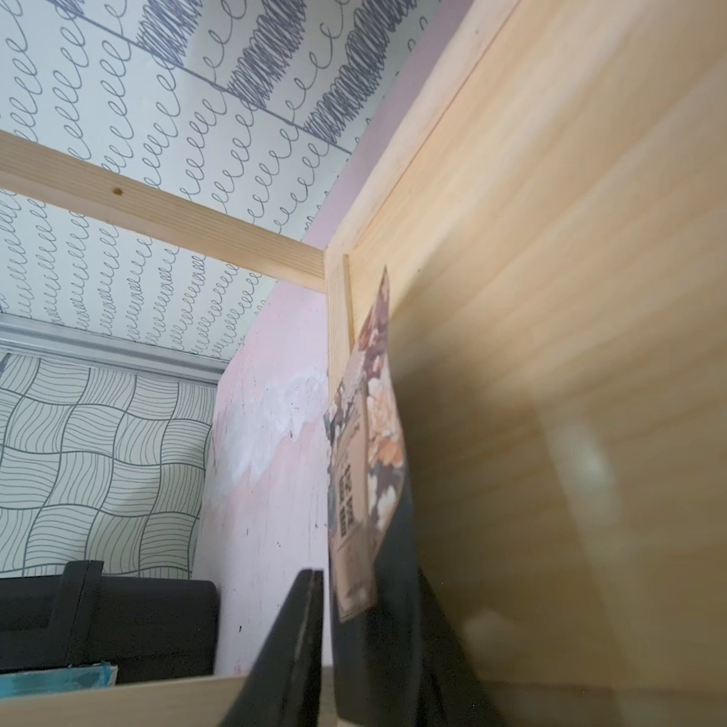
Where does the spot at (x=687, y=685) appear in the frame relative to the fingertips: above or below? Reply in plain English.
The spot at (x=687, y=685) appears below the fingertips in the frame.
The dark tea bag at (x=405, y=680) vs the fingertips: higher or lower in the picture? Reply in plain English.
In the picture, the dark tea bag at (x=405, y=680) appears lower than the fingertips.
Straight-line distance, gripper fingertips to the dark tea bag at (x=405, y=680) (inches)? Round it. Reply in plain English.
Measured at the fingertips, my distance to the dark tea bag is 1 inch.
